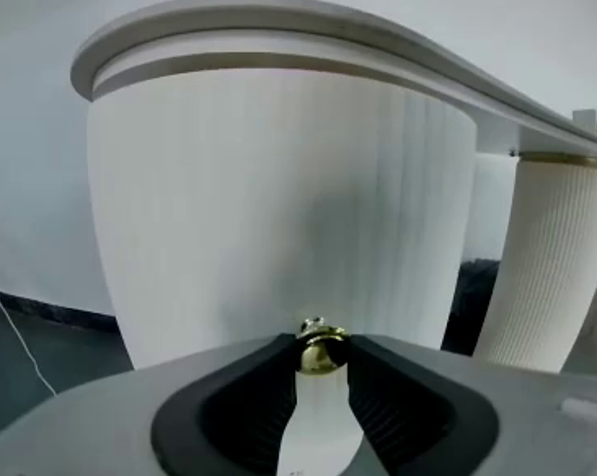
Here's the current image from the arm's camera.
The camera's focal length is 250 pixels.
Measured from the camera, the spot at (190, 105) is 4.4 in away.
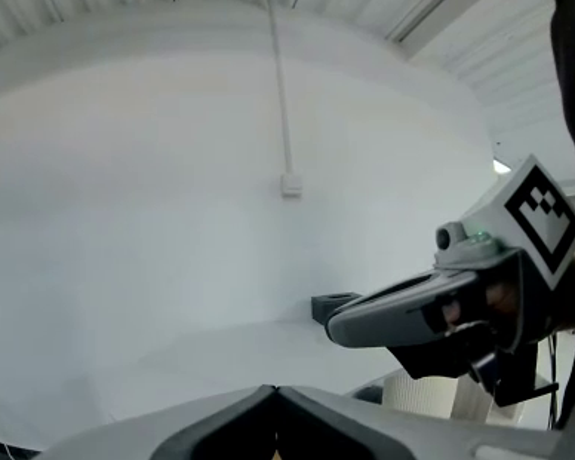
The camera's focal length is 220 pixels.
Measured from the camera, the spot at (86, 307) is 25.7 in away.
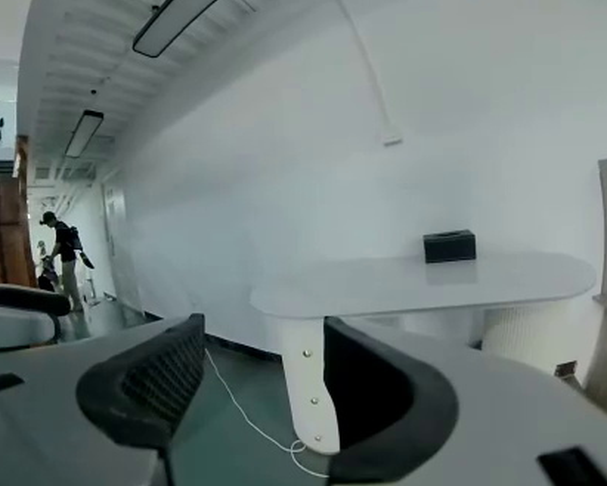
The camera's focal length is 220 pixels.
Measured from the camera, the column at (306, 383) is 30.0 in away.
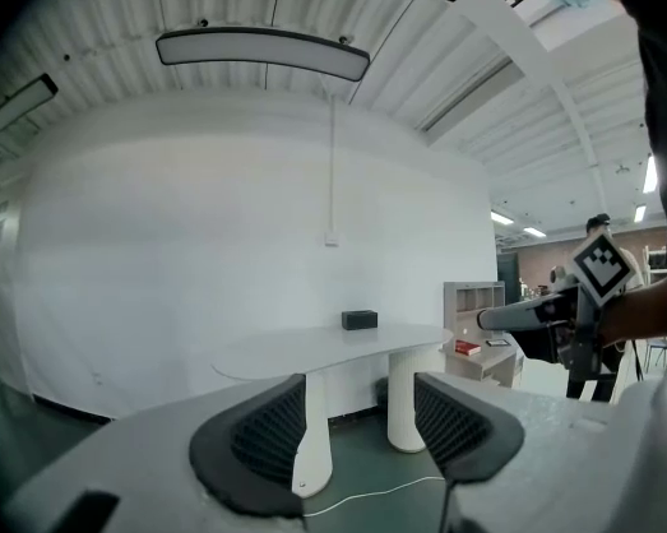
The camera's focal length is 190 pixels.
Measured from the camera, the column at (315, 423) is 25.9 in away.
